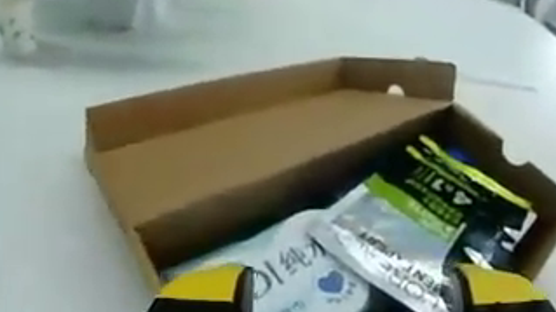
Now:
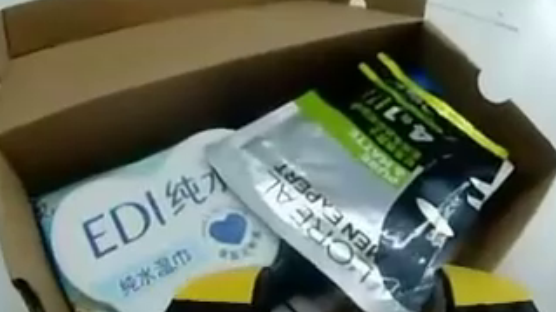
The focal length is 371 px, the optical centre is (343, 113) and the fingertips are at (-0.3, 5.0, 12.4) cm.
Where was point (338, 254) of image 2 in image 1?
[413, 292]
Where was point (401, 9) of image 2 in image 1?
[434, 96]
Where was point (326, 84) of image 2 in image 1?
[384, 167]
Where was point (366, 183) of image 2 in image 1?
[426, 240]
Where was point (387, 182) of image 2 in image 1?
[441, 237]
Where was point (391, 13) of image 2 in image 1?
[426, 99]
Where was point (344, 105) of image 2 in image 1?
[400, 182]
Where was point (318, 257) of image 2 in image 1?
[400, 295]
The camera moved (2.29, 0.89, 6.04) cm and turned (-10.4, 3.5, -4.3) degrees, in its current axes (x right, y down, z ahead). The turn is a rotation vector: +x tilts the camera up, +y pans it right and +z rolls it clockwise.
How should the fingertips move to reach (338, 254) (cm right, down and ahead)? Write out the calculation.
Same point in image 1: (413, 292)
Lens distortion: too large to triangulate
Depth: about 14.7 cm
Right of the camera: about -0.2 cm
Down from the camera: about 5.9 cm
Offset = (right, down, depth) - fingertips = (-0.2, 5.9, 14.7) - (-0.3, 5.0, 12.4) = (0.1, 0.9, 2.3) cm
Between the fingers? no
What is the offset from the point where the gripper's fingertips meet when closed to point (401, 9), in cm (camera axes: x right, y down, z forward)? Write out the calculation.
Same point in image 1: (434, 96)
Lens distortion: too large to triangulate
Depth: about 29.5 cm
Right of the camera: about 4.8 cm
Down from the camera: about -8.5 cm
Offset = (right, down, depth) - fingertips = (4.8, -8.5, 29.5) - (-0.3, 5.0, 12.4) = (5.1, -13.5, 17.1) cm
Between the fingers? no
